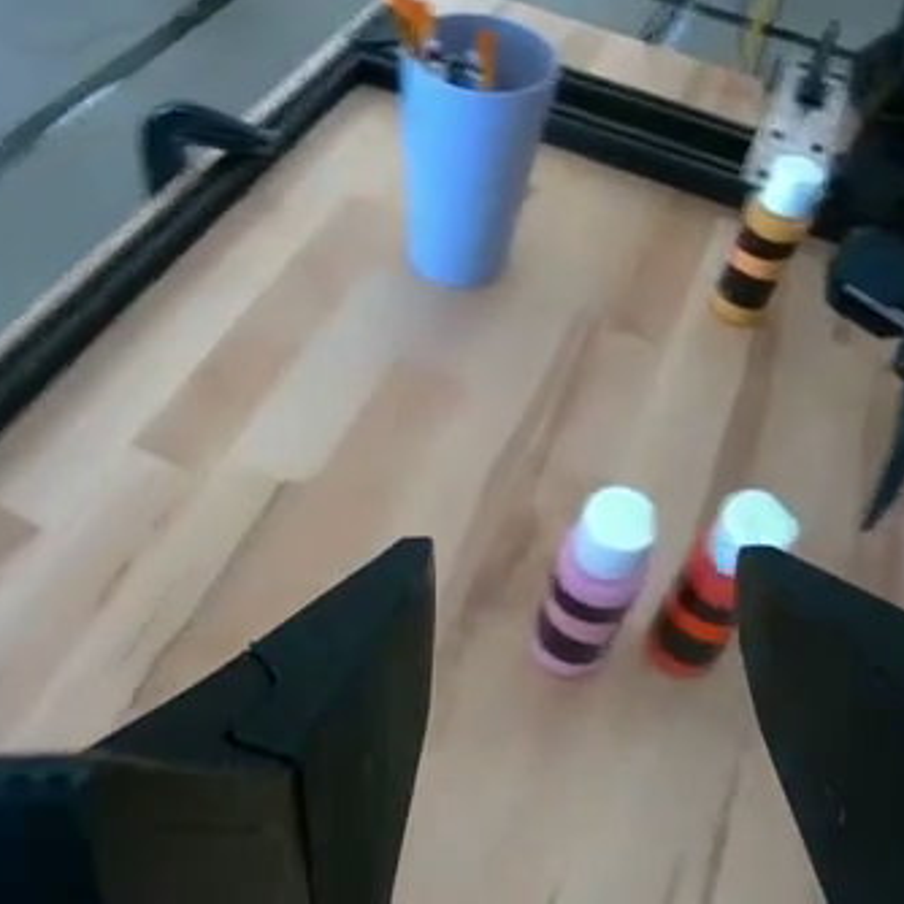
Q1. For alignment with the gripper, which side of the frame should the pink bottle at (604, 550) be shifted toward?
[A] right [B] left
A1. B

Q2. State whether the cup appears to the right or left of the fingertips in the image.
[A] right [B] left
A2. B

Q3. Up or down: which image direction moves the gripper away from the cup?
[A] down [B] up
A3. A

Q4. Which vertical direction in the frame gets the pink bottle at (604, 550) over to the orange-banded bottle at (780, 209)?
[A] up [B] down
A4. A

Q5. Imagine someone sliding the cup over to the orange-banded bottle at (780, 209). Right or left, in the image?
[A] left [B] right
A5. B

